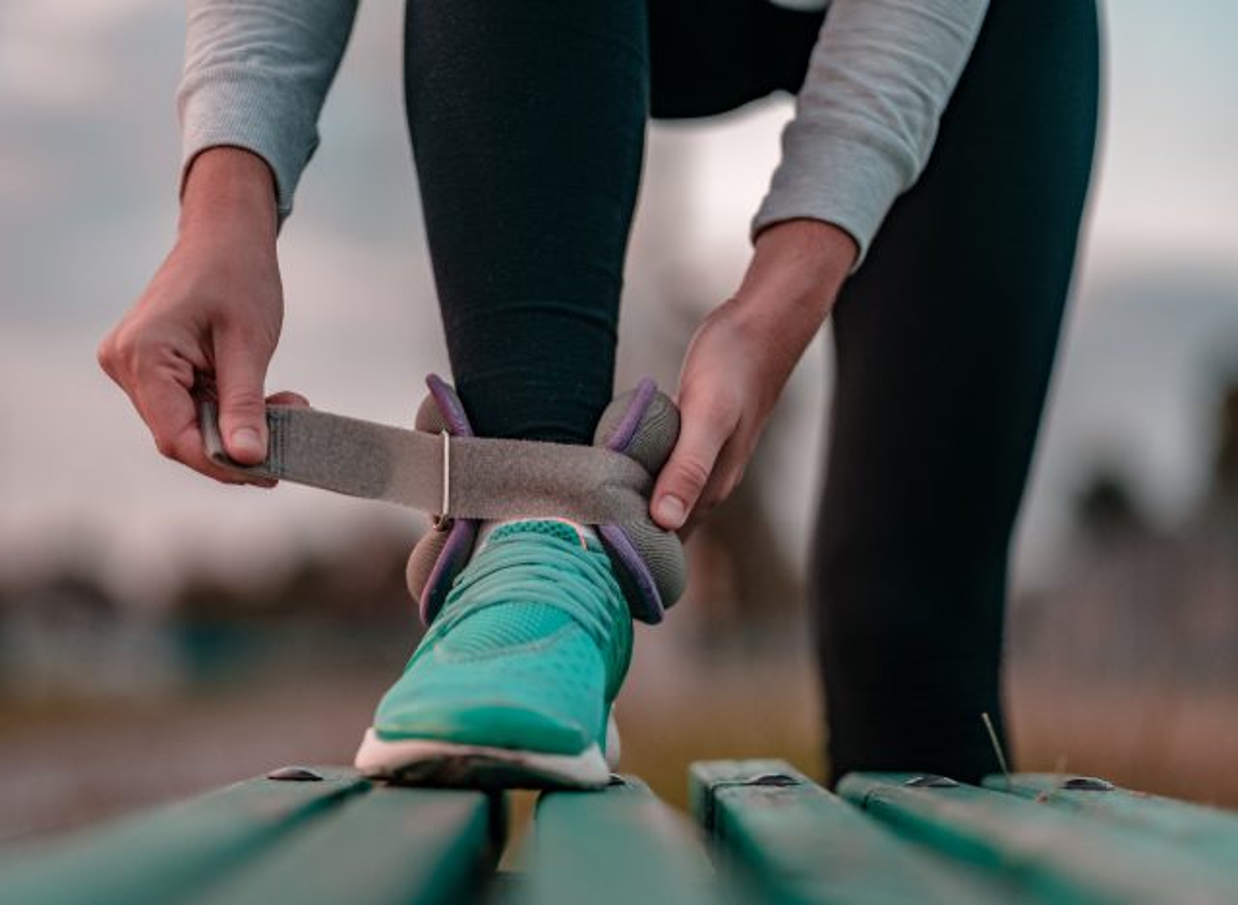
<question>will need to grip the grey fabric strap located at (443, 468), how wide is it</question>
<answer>3.5 centimetres</answer>
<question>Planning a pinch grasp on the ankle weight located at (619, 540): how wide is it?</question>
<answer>9.8 centimetres</answer>
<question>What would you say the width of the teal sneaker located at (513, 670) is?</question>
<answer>8.5 centimetres</answer>
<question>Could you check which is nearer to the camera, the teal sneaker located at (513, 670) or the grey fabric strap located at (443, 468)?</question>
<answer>The teal sneaker</answer>
